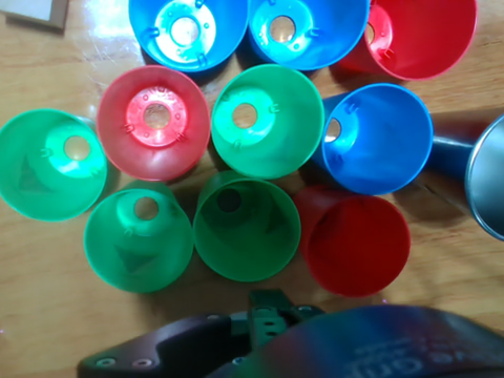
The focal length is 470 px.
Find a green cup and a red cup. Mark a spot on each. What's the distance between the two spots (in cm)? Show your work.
Green cup: at (247, 218), depth ≈ 42.0 cm
Red cup: at (354, 243), depth ≈ 40.5 cm
Difference in the image plane ≈ 9.1 cm
Depth difference = 42.0 − 40.5 = 1.5 cm
Distance = √(difference in the image plane² + depth difference²) = √(9.1² + 1.5²) = 9.2 cm
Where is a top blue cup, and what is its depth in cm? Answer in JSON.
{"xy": [188, 30], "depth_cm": 39.2}
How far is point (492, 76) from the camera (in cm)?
41.2
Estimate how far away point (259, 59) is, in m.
0.399
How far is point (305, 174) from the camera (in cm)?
42.4
